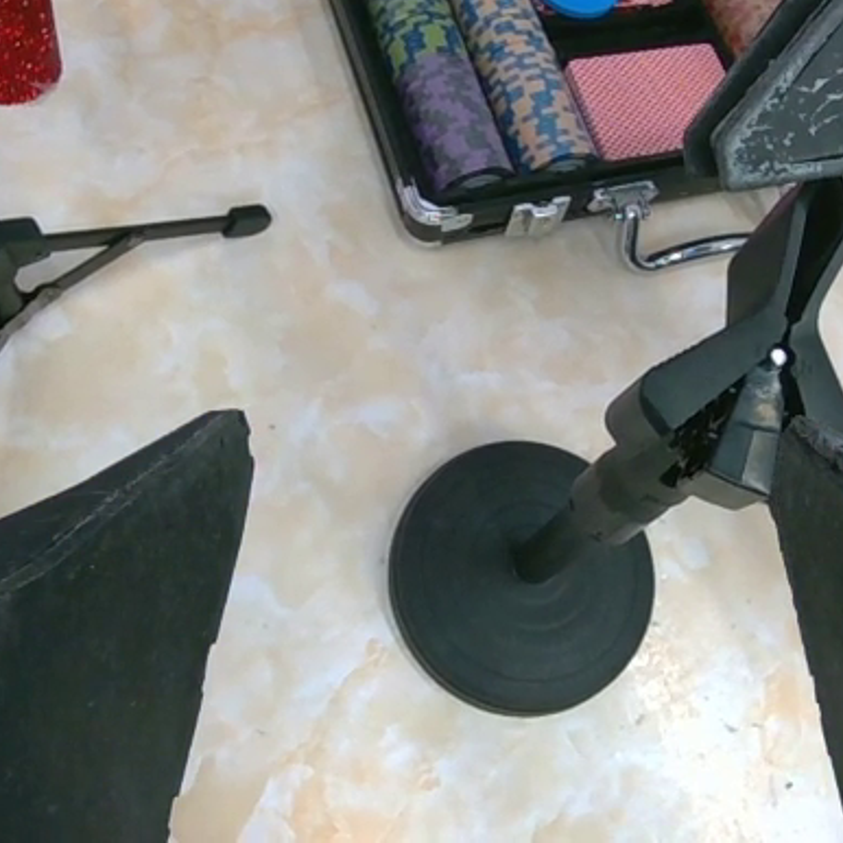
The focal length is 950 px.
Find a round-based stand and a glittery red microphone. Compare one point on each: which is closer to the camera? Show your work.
Round-based stand: pixel (523, 645), depth ≈ 36.8 cm
Glittery red microphone: pixel (7, 73), depth ≈ 33.2 cm
Depths: 33.2 < 36.8
Answer: glittery red microphone
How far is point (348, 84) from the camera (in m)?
0.48
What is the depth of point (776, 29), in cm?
22.3
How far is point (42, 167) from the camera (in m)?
0.43
